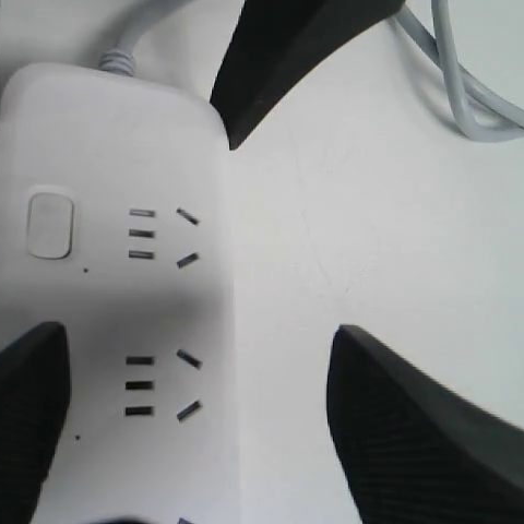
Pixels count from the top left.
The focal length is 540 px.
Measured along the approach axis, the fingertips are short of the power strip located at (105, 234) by 4.0 centimetres.
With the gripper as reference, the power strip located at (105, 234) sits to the left.
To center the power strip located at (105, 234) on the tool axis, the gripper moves 2.6 centimetres left and 2.3 centimetres up.
